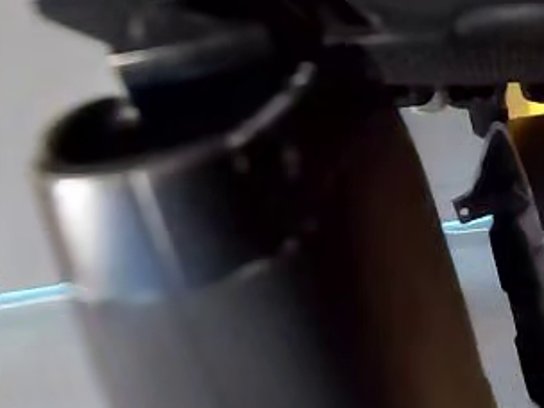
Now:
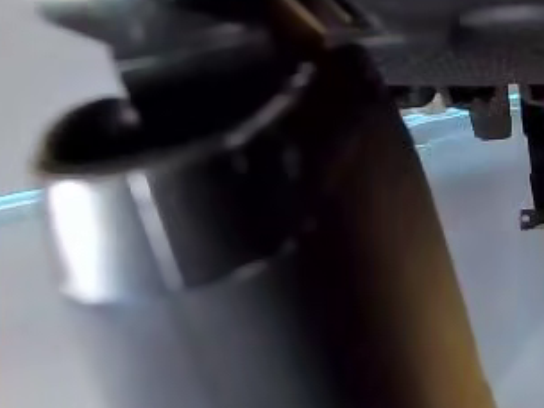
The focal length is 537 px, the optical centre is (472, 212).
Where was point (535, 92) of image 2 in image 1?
on the gripper
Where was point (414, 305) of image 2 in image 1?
on the gripper
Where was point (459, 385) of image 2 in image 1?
on the gripper
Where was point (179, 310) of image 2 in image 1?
on the gripper
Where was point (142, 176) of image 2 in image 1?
on the gripper
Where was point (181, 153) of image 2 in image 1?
on the gripper
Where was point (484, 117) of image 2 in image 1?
on the gripper
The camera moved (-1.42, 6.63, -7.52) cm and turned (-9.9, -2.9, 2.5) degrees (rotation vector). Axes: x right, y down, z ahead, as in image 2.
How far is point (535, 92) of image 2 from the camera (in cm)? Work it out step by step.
In image 1: it moves with the camera, so can't triangulate
Depth ≈ 10.9 cm
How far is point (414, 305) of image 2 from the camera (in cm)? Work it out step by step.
In image 1: it moves with the camera, so can't triangulate
Depth ≈ 6.2 cm
